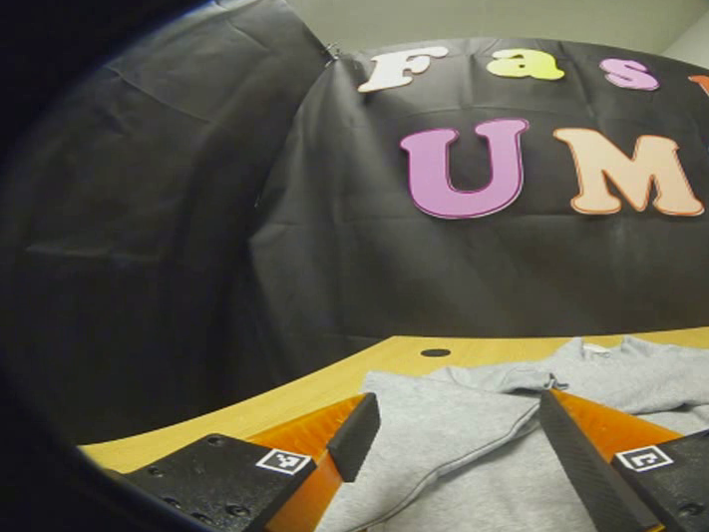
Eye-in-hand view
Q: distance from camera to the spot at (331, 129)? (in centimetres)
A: It's 80.0 centimetres away.
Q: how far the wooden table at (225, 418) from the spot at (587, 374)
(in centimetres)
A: Approximately 36.8 centimetres.
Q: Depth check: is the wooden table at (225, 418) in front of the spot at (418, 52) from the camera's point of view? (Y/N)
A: Y
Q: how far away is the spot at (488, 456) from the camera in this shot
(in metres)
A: Estimated at 0.149 metres.
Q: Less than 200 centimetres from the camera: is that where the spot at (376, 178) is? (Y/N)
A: Y
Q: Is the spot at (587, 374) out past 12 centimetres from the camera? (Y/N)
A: Y
